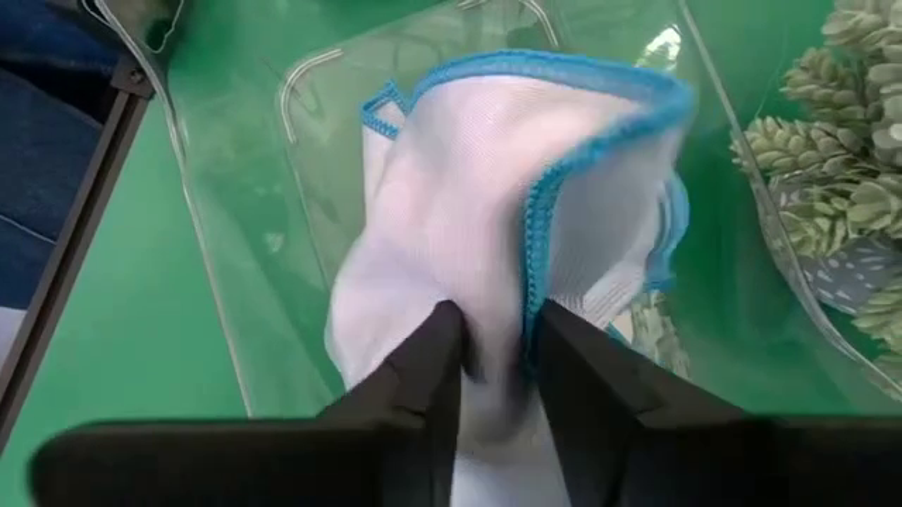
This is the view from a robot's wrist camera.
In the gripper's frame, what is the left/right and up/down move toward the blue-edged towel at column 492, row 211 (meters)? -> left 0.001, up 0.029
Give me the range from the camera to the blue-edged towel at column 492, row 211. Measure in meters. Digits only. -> 0.103
